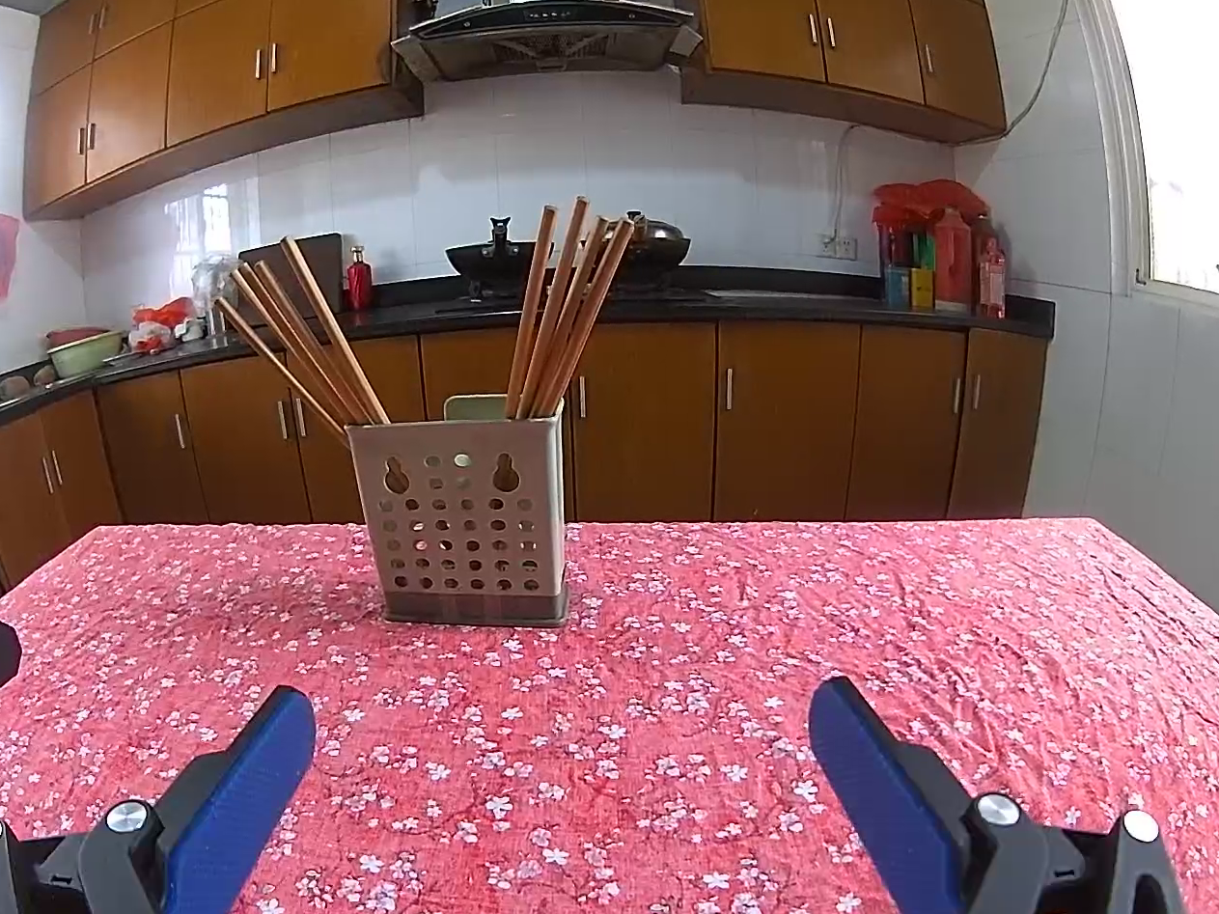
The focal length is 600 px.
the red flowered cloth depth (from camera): 210 millimetres
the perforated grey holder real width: 128 millimetres
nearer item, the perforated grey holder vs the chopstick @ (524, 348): the chopstick
